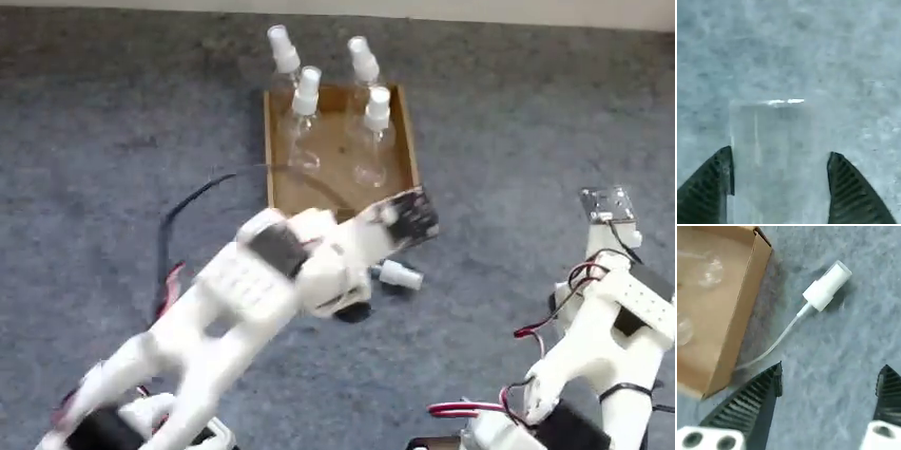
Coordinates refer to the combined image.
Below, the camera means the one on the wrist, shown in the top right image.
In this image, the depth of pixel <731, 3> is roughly 5 in.
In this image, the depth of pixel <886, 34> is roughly 6 in.
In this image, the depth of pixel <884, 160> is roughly 6 in.
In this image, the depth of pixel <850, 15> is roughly 5 in.
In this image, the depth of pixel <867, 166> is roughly 6 in.
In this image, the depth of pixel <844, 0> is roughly 5 in.
